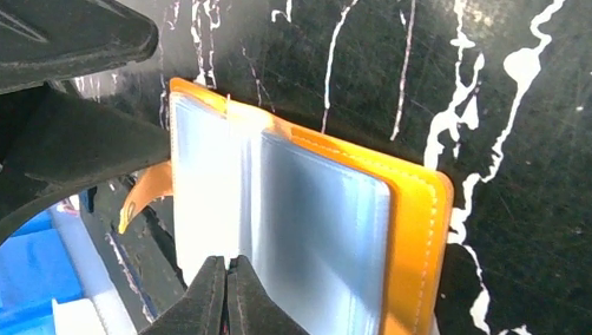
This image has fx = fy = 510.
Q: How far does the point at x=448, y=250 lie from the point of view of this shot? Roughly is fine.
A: 133 millimetres
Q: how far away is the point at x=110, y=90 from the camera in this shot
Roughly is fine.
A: 343 millimetres
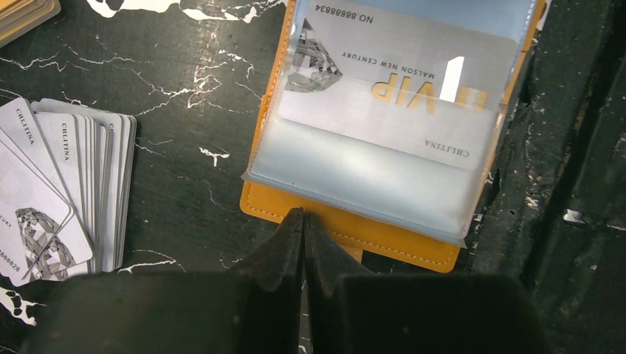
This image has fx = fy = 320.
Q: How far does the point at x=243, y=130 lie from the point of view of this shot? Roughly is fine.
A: 158 millimetres
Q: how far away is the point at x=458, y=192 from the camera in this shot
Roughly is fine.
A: 117 millimetres
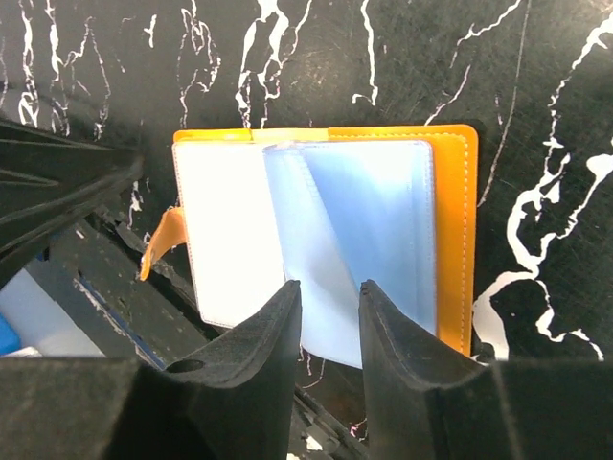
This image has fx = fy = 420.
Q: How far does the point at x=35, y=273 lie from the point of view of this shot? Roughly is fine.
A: 422 millimetres
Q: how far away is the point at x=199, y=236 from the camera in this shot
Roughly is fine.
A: 219 millimetres
